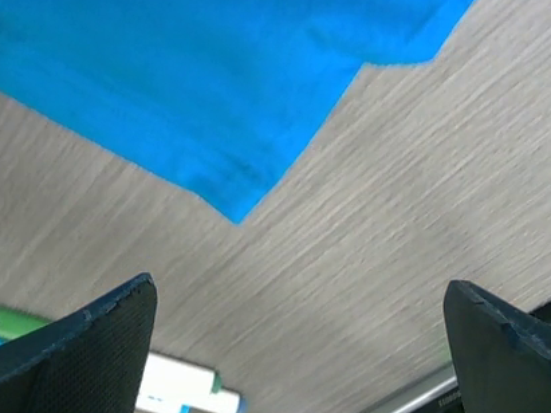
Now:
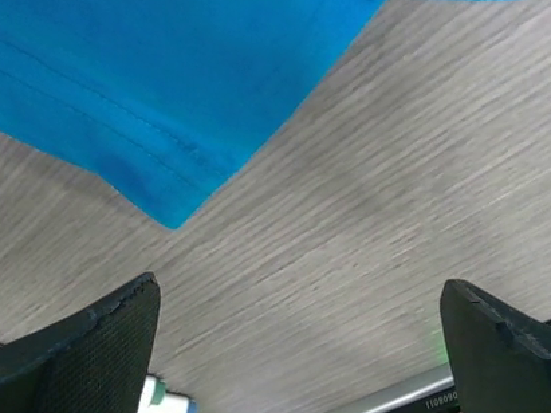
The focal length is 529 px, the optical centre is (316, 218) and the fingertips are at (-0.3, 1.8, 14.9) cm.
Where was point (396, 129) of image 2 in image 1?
[378, 152]
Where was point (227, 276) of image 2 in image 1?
[269, 272]
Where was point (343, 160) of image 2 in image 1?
[345, 175]
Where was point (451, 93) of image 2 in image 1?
[410, 125]
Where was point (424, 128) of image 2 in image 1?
[396, 150]
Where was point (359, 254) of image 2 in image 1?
[365, 250]
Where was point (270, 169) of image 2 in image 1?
[297, 184]
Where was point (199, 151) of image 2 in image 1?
[252, 170]
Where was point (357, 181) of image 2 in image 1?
[356, 191]
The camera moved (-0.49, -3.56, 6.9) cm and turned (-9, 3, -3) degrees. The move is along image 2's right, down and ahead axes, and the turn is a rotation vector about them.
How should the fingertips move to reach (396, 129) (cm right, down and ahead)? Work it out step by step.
Match in image 1: (378, 152)
Lens distortion: small
Without the rotation = (378, 152) rotated by (9, -3, 3) degrees = (357, 69)
Shift in y = 69 - 129 = -60 px
Pixels from centre = 69 - 218 = -149 px
Depth = (focal length * move down - pixels from centre * move ahead) / shift = (529 * (-3.56) - (-149) * 6.9) / (-60) = (-1883.24 - (-1028.1)) / (-60) = -855.14 / (-60) = 14.3 cm
Right of the camera = (x - centre x) * depth / focal length = (396 - 316) * 14.3 / 529 = 2.2 cm
Down from the camera = (y - centre y) * depth / focal length = (129 - 218) * 14.3 / 529 = -2.4 cm
Offset = (right, down, depth) - fingertips = (2.2, -2.4, 14.3) - (-0.3, 1.8, 14.9) = (2.5, -4.2, -0.6) cm
If I closed now, would that point be between the fingertips? no
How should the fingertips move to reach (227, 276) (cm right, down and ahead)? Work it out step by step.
Match in image 1: (269, 272)
Lens distortion: small
Without the rotation = (269, 272) rotated by (9, -3, 3) degrees = (240, 186)
Shift in y = 186 - 276 = -90 px
Pixels from centre = 186 - 218 = -32 px
Depth = (focal length * move down - pixels from centre * move ahead) / shift = (529 * (-3.56) - (-32) * 6.9) / (-90) = (-1883.24 - (-220.8)) / (-90) = -1662.44 / (-90) = 18.5 cm
Right of the camera = (x - centre x) * depth / focal length = (227 - 316) * 18.5 / 529 = -3.1 cm
Down from the camera = (y - centre y) * depth / focal length = (276 - 218) * 18.5 / 529 = 2.0 cm
Offset = (right, down, depth) - fingertips = (-3.1, 2.0, 18.5) - (-0.3, 1.8, 14.9) = (-2.8, 0.2, 3.6) cm
If I closed now, would that point be between the fingertips? no
